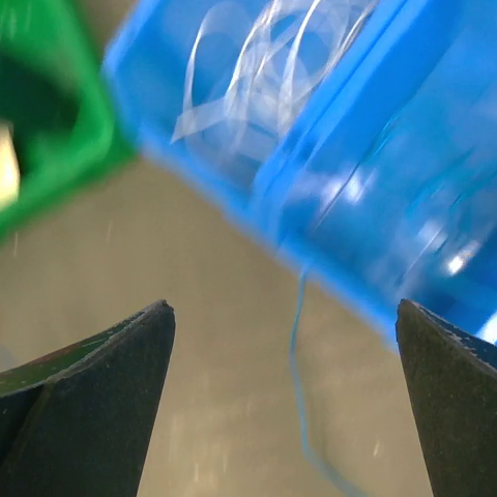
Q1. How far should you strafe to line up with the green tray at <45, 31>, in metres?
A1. left: 0.255 metres

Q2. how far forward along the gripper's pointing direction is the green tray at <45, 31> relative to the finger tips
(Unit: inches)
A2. 14.3 inches

